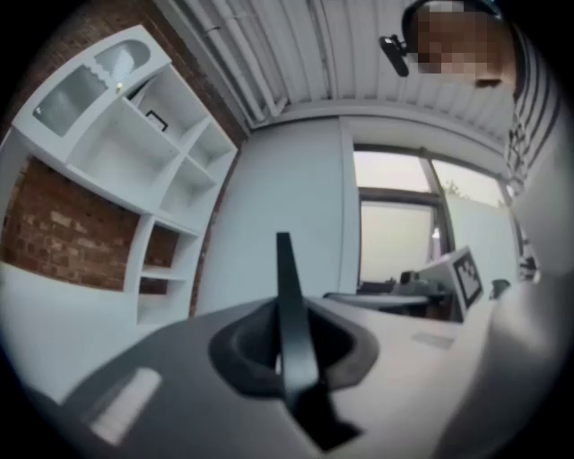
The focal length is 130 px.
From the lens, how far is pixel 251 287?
833mm

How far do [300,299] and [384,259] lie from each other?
1.193 m

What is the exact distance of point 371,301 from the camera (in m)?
0.097

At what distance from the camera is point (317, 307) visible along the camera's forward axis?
82 mm

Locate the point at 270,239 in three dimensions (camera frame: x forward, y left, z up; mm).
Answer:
(908, 119, -67)

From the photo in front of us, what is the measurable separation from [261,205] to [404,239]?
1.253m

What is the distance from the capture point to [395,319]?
4.9 cm

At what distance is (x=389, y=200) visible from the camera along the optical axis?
3.587ft

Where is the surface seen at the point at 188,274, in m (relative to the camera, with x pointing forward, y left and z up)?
(0.606, 0.527, -0.239)

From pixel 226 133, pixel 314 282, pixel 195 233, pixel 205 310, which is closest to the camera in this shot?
pixel 195 233

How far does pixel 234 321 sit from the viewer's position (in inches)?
2.29

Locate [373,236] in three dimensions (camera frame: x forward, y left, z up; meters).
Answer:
(1.048, -0.734, -0.054)

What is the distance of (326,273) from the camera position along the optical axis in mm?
742

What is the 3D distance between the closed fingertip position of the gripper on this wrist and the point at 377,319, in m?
0.068

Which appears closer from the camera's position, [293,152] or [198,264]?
[198,264]

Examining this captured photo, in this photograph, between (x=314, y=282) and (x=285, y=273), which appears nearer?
(x=285, y=273)

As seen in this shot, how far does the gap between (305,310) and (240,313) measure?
1.59 inches

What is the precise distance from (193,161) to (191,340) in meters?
0.800

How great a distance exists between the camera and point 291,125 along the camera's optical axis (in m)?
1.306

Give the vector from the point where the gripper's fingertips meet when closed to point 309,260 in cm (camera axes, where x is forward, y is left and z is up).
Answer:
(68.5, -12.4, -13.1)

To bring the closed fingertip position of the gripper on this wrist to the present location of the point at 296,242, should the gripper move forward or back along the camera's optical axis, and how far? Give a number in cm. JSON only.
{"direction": "forward", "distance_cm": 74.3}

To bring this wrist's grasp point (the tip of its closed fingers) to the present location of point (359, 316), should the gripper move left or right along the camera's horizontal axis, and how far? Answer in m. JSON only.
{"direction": "right", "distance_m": 0.031}

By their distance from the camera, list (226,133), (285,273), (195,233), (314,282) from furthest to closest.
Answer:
(226,133) → (314,282) → (195,233) → (285,273)

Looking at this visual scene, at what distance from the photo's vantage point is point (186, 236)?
2.289ft

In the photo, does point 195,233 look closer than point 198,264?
Yes

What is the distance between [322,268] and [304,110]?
1526 millimetres

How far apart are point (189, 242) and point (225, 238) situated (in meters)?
0.355
